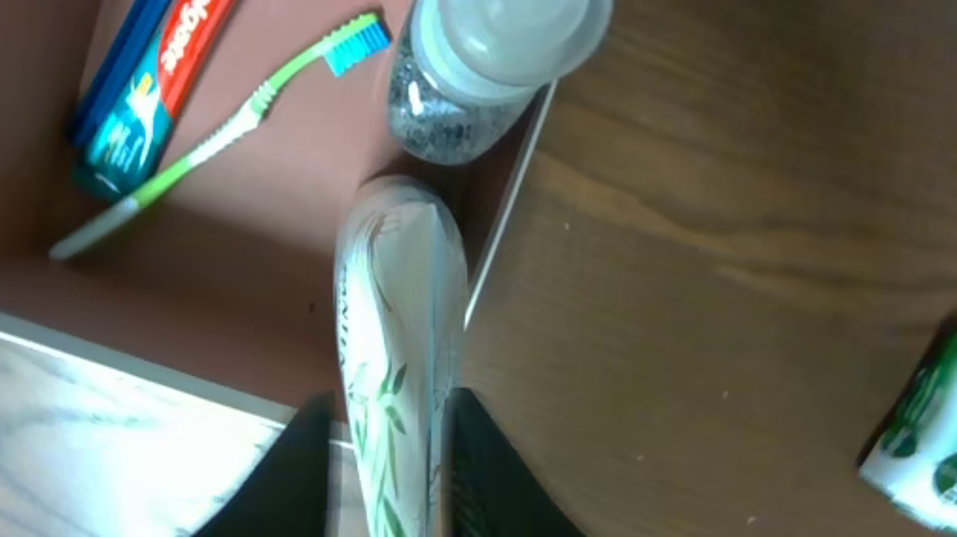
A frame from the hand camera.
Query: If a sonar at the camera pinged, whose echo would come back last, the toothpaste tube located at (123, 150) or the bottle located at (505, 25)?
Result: the toothpaste tube
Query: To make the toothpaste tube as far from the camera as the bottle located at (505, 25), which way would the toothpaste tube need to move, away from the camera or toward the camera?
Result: toward the camera
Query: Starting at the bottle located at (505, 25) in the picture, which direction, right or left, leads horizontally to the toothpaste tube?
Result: left
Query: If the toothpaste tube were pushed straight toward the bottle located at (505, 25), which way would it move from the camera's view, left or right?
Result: right
